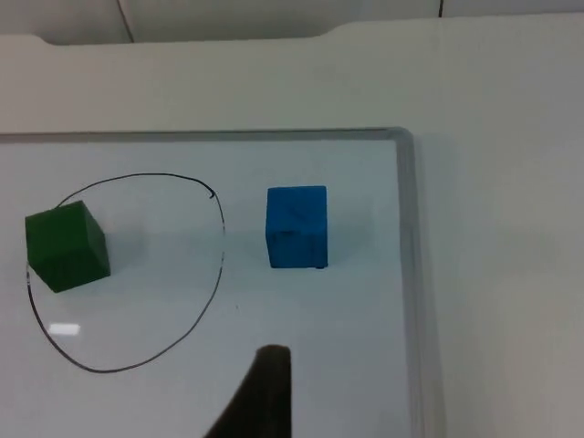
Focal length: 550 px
Prompt: Pixel (290, 332) and the blue cube at (297, 227): distance (m)?
Response: approx. 0.083m

Prompt: Estimate how far from the lens the blue cube at (297, 227) is. Measure in m.
Response: approx. 0.436m

Prompt: Can you measure the green cube at (67, 245) to pixel (181, 285) (m)?
Response: approx. 0.096m

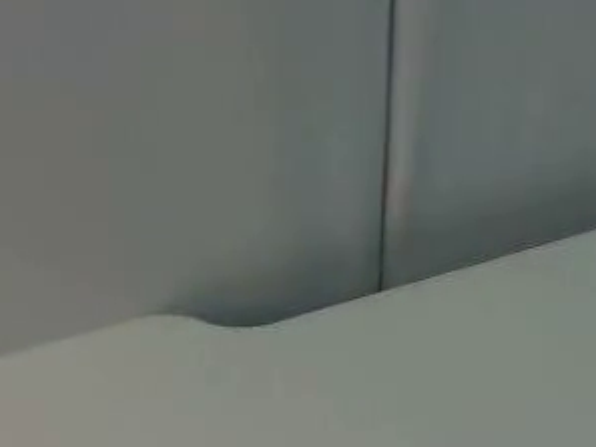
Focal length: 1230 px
Prompt: The partition at (75, 63) and pixel (45, 9): distance (m)?
Response: approx. 0.031m

Prompt: Estimate how far from the lens pixel (450, 87) is. Measure in m.
Response: approx. 0.649m

Prompt: Can you measure pixel (450, 87) to pixel (412, 15) (m)?
Response: approx. 0.058m

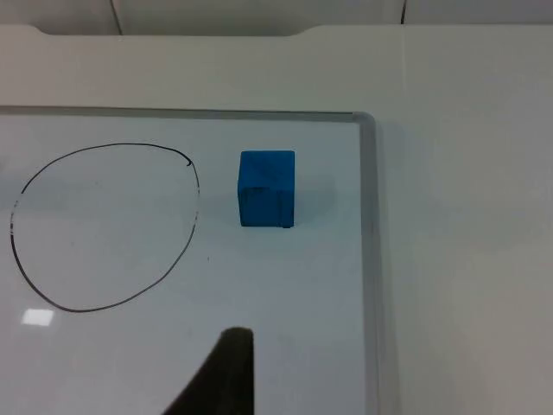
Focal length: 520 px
Prompt: The blue cube at (266, 189) and pixel (518, 44): distance (m)?
Response: approx. 0.435m

Prompt: Estimate how far from the lens the blue cube at (266, 189) is. Measure in m.
Response: approx. 0.447m

Prompt: Can you measure pixel (86, 101) to pixel (354, 211) (m)?
Response: approx. 0.350m

